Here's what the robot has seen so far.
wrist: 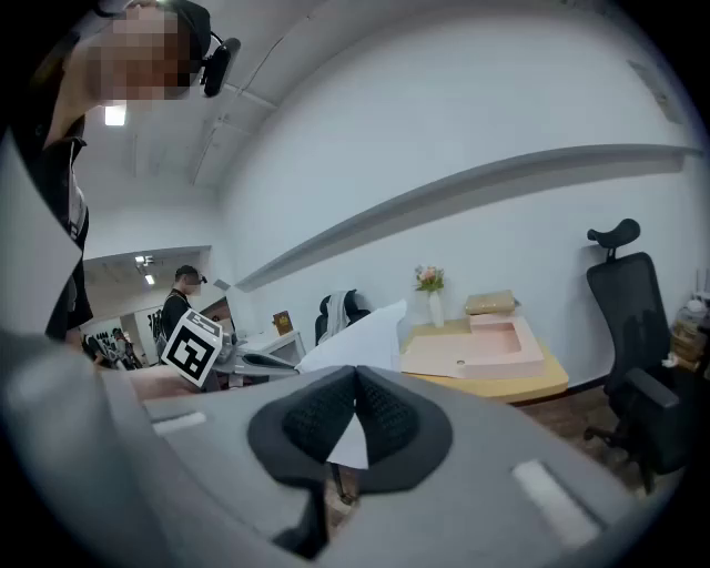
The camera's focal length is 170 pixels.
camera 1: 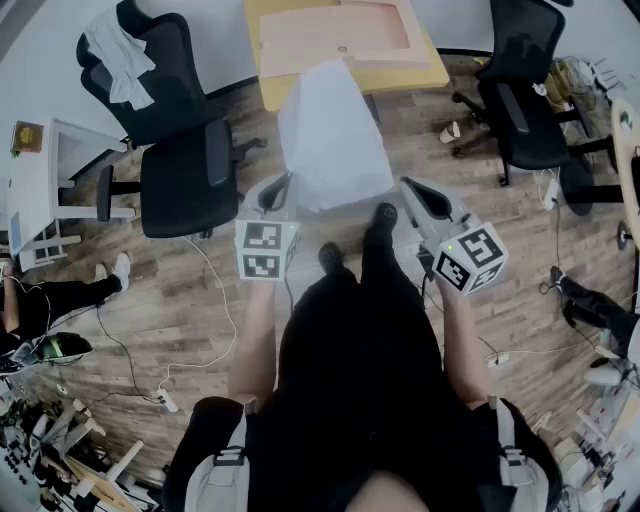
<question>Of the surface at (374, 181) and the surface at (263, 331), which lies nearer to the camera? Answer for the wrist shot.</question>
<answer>The surface at (374, 181)</answer>
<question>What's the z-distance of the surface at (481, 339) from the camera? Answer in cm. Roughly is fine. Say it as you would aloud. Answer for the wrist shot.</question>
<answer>Sixty-one centimetres</answer>
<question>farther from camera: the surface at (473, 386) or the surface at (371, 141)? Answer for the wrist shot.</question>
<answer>The surface at (371, 141)</answer>
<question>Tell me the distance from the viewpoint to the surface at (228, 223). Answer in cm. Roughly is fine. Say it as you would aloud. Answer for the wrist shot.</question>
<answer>Two hundred three centimetres</answer>
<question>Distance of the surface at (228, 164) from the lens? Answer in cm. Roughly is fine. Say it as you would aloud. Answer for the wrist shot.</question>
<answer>One hundred eighty-six centimetres</answer>
